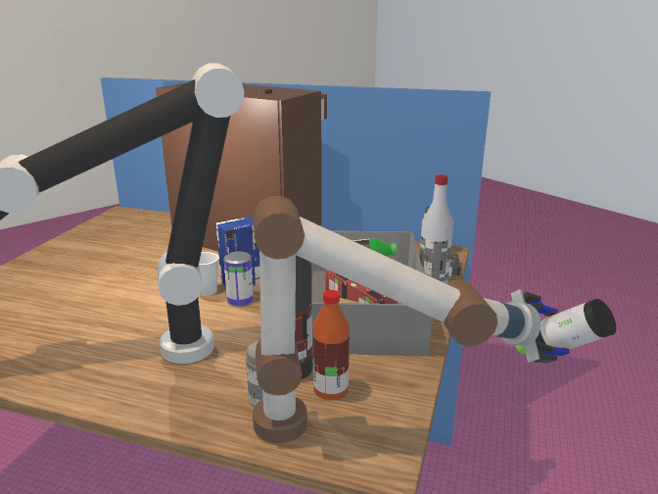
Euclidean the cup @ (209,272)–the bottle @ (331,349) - 50.6 cm
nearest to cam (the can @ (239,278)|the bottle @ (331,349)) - the bottle
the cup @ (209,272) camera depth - 141.7 cm
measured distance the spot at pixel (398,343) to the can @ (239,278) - 41.4 cm
